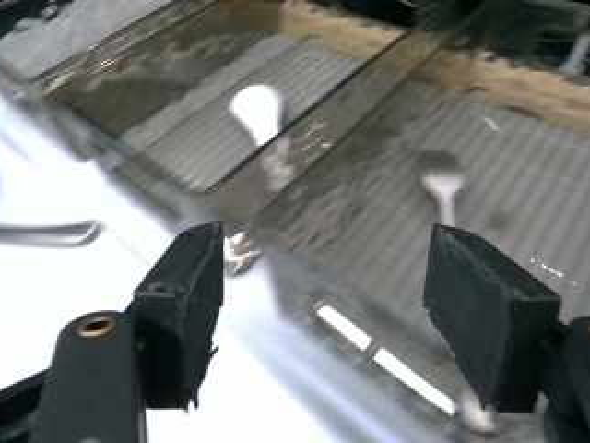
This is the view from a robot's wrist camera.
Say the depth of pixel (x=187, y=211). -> 20.7 cm
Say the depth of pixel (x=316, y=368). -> 20.5 cm
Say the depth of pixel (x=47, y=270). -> 26.0 cm
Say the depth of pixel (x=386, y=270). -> 23.6 cm
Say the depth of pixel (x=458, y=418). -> 15.7 cm
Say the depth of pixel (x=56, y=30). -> 39.4 cm
